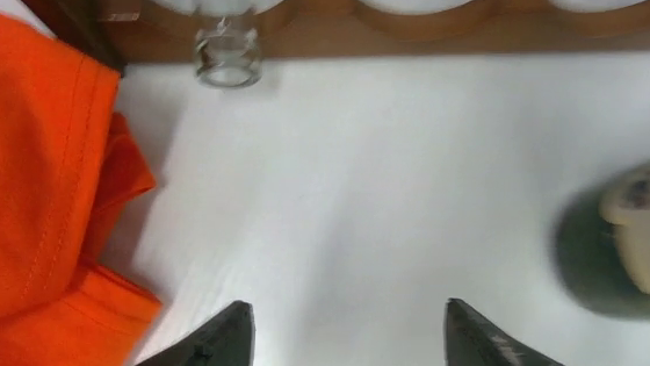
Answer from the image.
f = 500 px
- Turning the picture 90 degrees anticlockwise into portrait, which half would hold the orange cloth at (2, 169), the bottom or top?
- bottom
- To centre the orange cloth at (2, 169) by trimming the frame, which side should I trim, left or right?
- right
